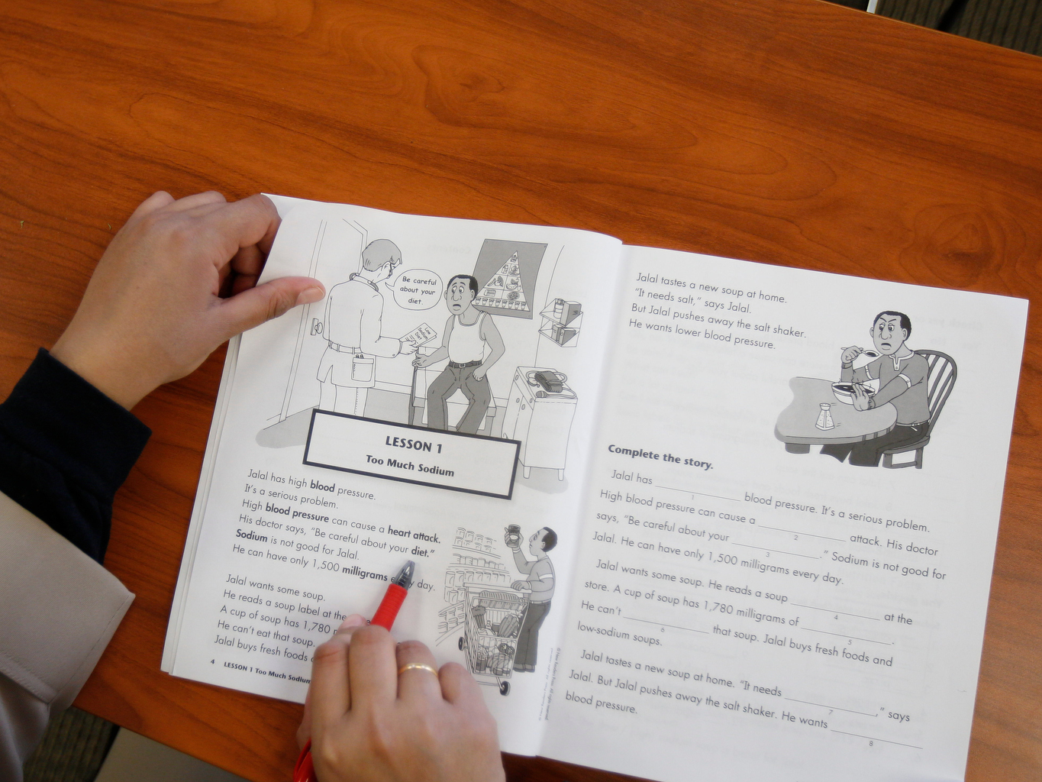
8 centimeters wide hole, the workbook left page at (401, 453) pass or not
Reply YES or NO.
NO.
15 centimeters wide hole, the black shirt sleeve at (58, 451) pass or not
Reply YES or NO.
YES.
Checking: how far is the open workbook from my camera right now (centimeters)? Digits only.
47.9
Range to the beige sleeve cuff at (4, 586) (centimeters)? Digits only.
47.2
